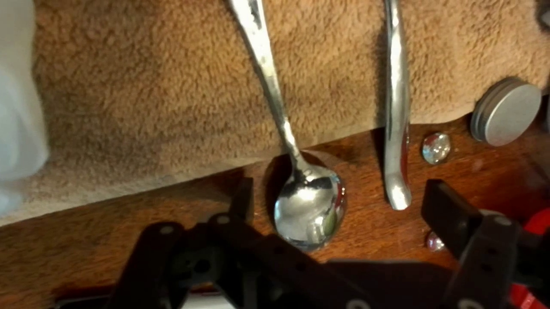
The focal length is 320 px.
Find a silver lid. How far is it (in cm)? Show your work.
Location: (507, 112)
Opposite edges: (488, 143), (521, 79)
Apparent span = sqrt((521 - 488)^2 + (143 - 79)^2) = 72 px
Physical span ≈ 4.2 cm
Distance from the camera = focal length * physical span / apparent span = 320 * 4.2 / 72 = 18.7 cm
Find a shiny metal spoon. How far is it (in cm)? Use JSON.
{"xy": [307, 210], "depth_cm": 17.3}
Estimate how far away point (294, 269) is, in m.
0.08
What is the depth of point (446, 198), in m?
0.14
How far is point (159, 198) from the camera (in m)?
0.15
